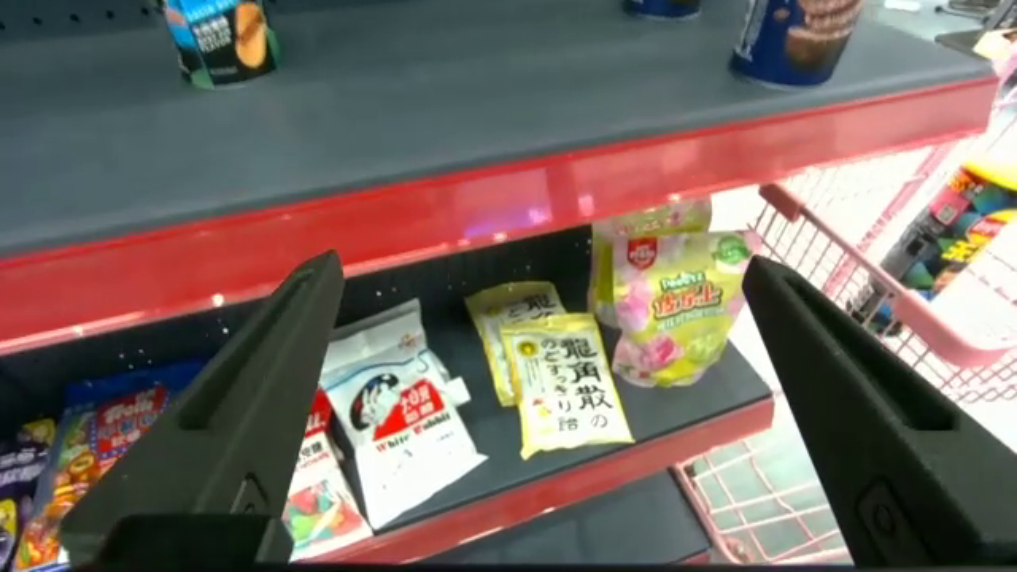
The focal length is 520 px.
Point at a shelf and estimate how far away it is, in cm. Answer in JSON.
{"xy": [477, 119], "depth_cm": 30.3}
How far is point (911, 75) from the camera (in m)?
0.34
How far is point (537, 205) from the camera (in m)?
0.28
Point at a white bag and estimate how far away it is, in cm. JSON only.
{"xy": [390, 421], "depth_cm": 58.2}
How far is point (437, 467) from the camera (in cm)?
57.0
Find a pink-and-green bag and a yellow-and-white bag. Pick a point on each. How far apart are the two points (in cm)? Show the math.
Pink-and-green bag: at (676, 302), depth ≈ 59.4 cm
Yellow-and-white bag: at (564, 382), depth ≈ 63.9 cm
Offset across the image ≈ 15.6 cm
Depth offset = 63.9 − 59.4 = 4.5 cm
Straight-line distance = √(offset across the image² + depth offset²) = √(15.6² + 4.5²) = 16.2 cm
